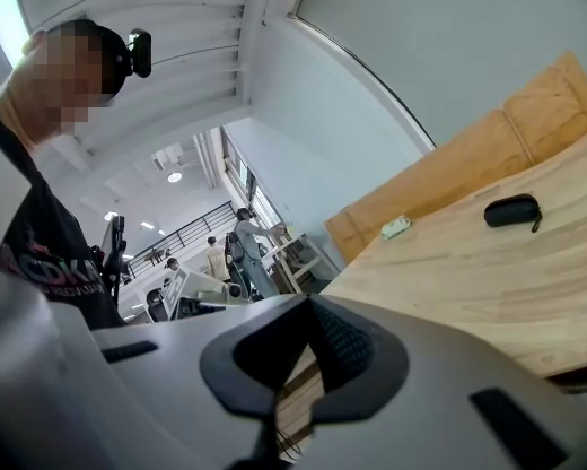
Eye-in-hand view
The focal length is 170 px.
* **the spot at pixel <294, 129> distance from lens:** 1.376 metres
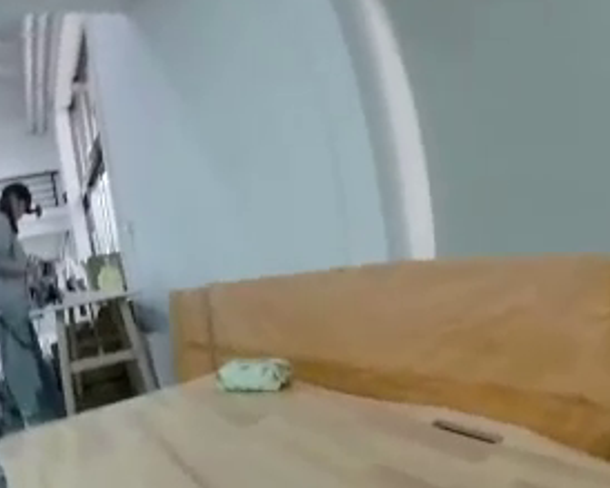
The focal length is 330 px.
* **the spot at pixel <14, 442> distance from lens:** 0.451 metres
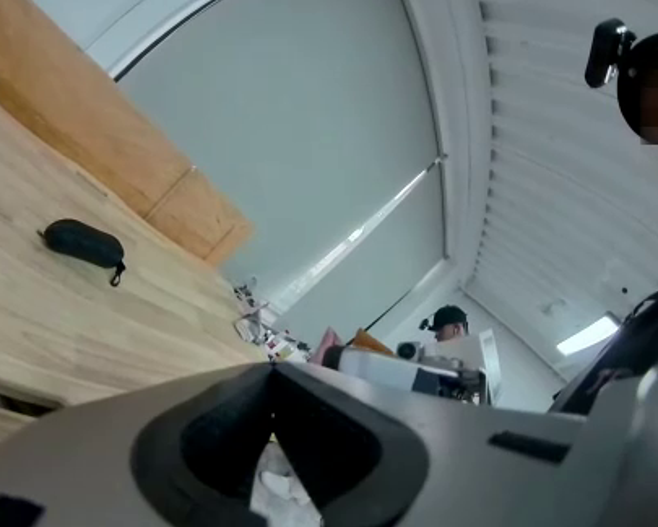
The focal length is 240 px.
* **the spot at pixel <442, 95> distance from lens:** 1.572 metres
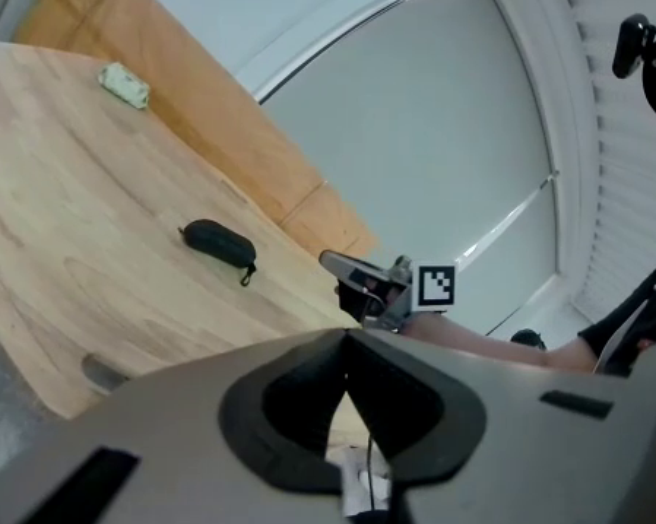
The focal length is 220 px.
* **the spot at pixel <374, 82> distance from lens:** 0.808 metres
